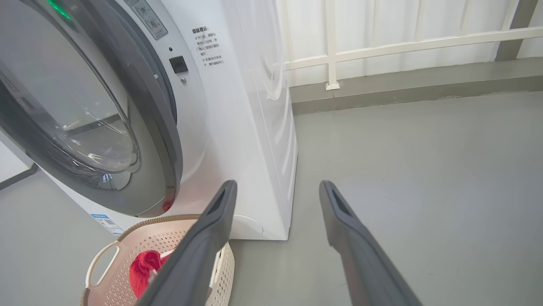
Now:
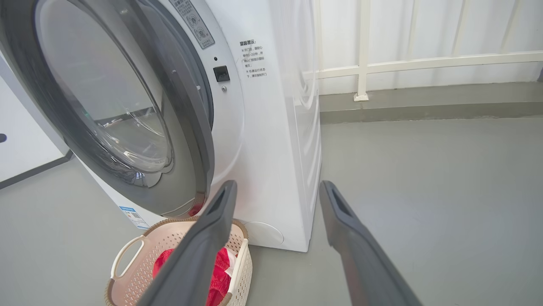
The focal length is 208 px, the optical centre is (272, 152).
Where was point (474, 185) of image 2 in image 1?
[441, 161]
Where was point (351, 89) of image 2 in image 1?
[322, 79]
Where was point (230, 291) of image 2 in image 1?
[210, 286]
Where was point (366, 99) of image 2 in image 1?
[338, 88]
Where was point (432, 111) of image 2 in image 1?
[400, 95]
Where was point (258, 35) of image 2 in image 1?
[210, 21]
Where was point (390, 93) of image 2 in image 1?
[361, 80]
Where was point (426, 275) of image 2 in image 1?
[400, 249]
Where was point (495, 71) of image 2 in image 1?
[456, 53]
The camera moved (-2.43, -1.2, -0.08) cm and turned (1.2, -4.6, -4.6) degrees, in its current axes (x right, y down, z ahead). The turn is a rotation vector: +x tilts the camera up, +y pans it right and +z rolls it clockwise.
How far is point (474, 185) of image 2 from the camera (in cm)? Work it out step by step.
In image 1: (441, 161)
Lens distortion: too large to triangulate
Depth by eye ≈ 58.0 cm
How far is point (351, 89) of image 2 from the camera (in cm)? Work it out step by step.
In image 1: (322, 79)
Lens distortion: small
With the camera's turn undone = (322, 79) rotated by (-1.2, 4.6, 4.6) degrees = (345, 87)
Disparity in x = 345 − 351 = -6 px, too small to triangulate
Depth by eye ≈ 101.0 cm
